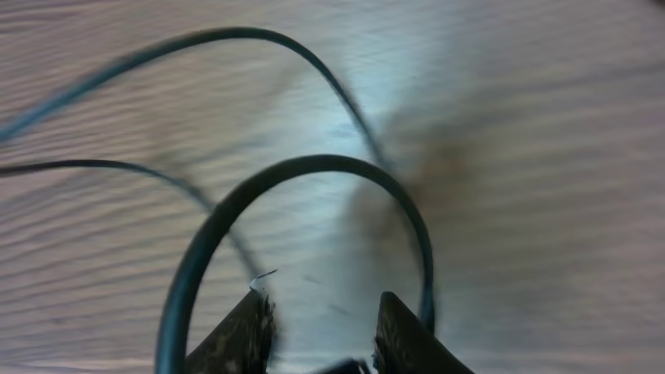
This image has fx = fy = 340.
1. Find the distance between the spot at pixel column 340, row 193 and the camera.
1: 0.9 in 2: 6.4 in 3: 3.3 in 4: 1.7 in
2
2. From this vantage point, how far off is the spot at pixel column 548, row 266?
1: 5.8 in 2: 8.8 in
1
3. How far does the camera sit from the spot at pixel column 92, row 255?
1: 15.4 in 2: 7.9 in
2
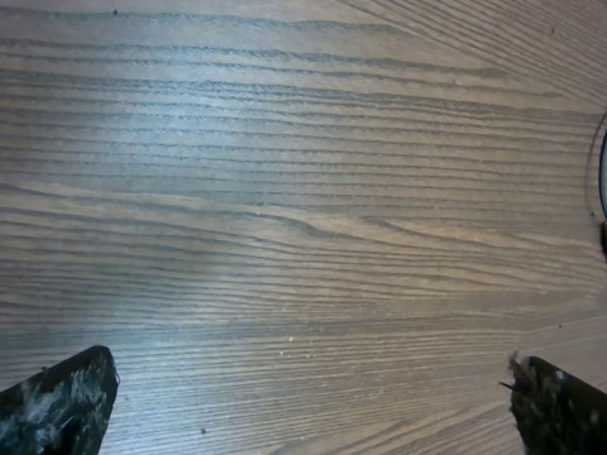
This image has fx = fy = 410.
4. Find the distance between the spot at pixel column 29, row 351 and the camera.
1: 1.8 in 2: 3.8 in 3: 8.0 in
3
5. From this vantage point, how far off is the spot at pixel column 339, row 24?
1: 9.2 in 2: 14.4 in 3: 5.9 in 4: 3.8 in
1
6. How far does the camera sit from the spot at pixel column 297, row 322?
1: 6.1 in 2: 10.5 in
2
